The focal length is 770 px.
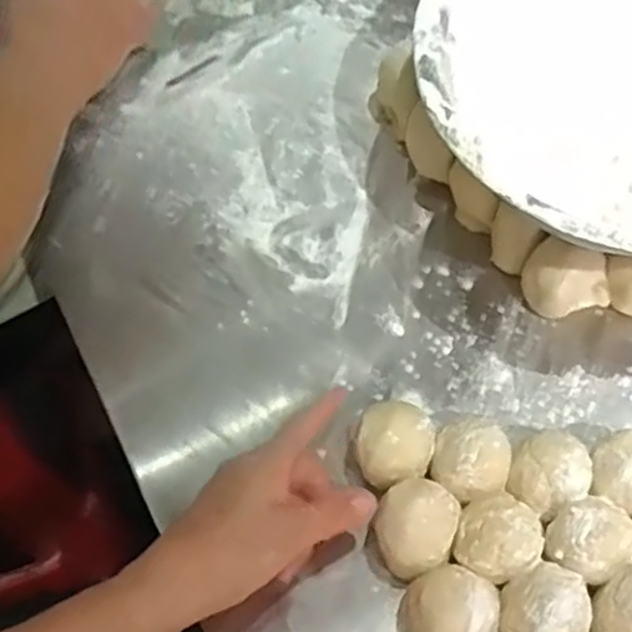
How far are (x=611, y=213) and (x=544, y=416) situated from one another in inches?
5.55

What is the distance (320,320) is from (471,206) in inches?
5.39

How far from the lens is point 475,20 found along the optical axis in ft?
1.69

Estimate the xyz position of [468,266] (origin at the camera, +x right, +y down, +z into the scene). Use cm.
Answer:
(11.2, -3.3, 55.9)

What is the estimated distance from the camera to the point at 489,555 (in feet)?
1.33

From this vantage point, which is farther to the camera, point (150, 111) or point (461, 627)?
point (150, 111)

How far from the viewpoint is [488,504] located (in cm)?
42.6

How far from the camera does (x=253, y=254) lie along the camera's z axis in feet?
1.90

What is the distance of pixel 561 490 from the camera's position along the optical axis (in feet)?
1.38

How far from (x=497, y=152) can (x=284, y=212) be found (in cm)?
19.7

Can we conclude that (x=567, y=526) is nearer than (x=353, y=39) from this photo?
Yes

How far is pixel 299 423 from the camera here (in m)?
0.44

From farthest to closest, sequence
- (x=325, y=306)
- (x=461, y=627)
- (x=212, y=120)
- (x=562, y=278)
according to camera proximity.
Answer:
(x=212, y=120) > (x=325, y=306) > (x=562, y=278) > (x=461, y=627)

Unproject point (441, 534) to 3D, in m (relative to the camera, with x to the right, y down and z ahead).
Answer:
(0.073, 0.125, 0.421)

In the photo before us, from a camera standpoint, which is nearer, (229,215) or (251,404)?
(251,404)

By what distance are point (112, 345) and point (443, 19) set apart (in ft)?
0.99

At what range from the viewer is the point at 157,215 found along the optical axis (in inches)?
23.53

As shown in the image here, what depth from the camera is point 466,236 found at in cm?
57.0

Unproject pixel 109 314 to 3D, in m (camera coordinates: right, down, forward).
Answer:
(-0.142, 0.003, 0.562)

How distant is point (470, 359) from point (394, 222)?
0.12m

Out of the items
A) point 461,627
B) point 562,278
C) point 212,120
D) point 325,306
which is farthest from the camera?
point 212,120

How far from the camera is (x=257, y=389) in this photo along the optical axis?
522 mm

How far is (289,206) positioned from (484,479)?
266 millimetres
